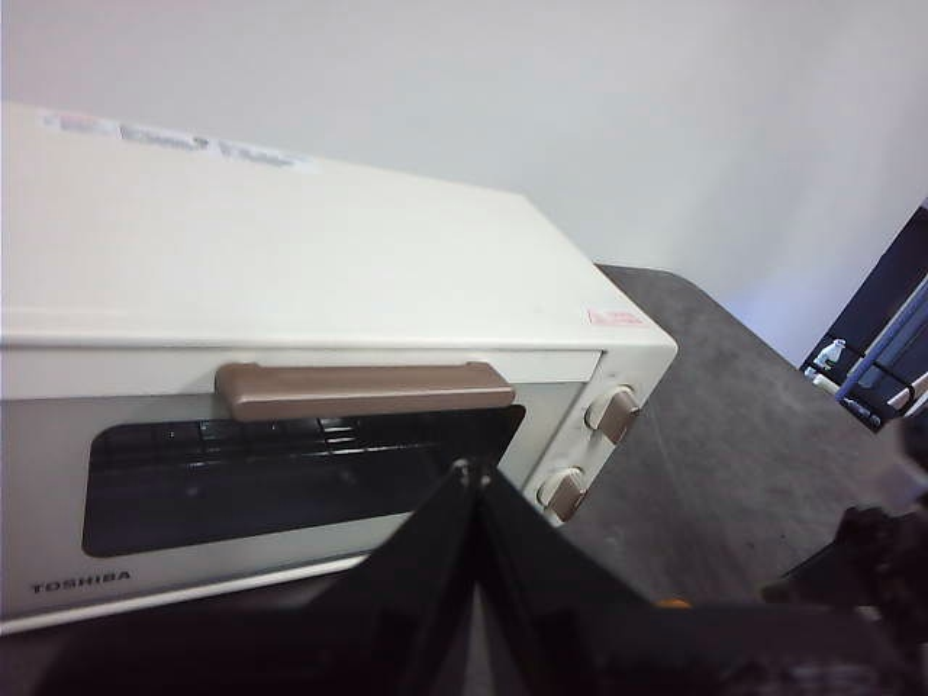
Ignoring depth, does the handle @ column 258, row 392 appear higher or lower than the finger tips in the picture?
higher
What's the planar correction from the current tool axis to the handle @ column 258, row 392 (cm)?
left 8.3cm, then down 3.2cm
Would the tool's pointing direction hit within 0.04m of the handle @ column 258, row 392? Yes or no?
no
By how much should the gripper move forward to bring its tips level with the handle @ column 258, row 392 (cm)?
approx. 12.3cm
